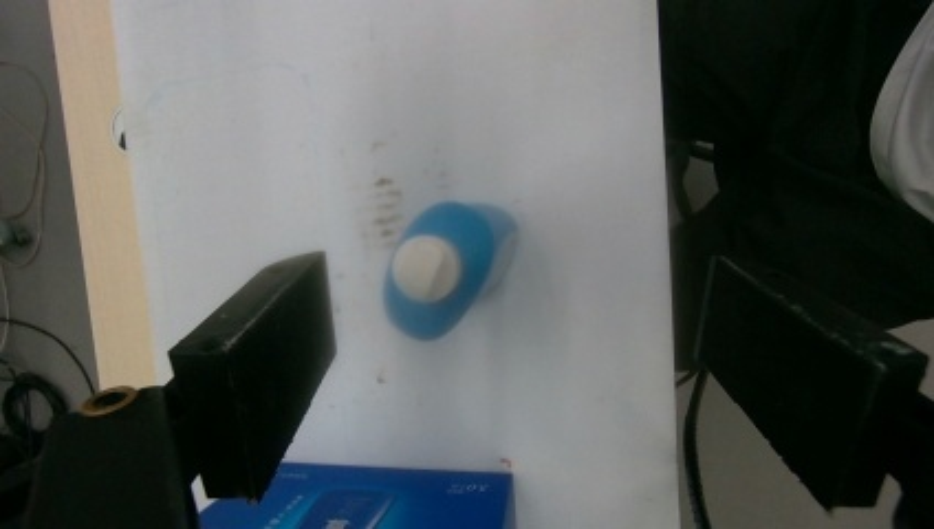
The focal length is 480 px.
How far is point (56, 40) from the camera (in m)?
0.50
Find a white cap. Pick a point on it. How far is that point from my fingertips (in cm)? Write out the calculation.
Where the fingertips would meet: pixel (508, 296), depth ≈ 11.4 cm
White cap: pixel (426, 267), depth ≈ 22.5 cm
Forward = object depth - fingertip depth = 22.5 - 11.4 = 11.1 cm
Right of the fingertips ≈ -2.9 cm
Down from the fingertips ≈ -0.6 cm
Distance = √(forward² + right² + down²) = √(11.1² + (-2.9)² + (-0.6)²) = 11.5 cm
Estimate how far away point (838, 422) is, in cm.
6.5
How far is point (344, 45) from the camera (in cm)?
42.5
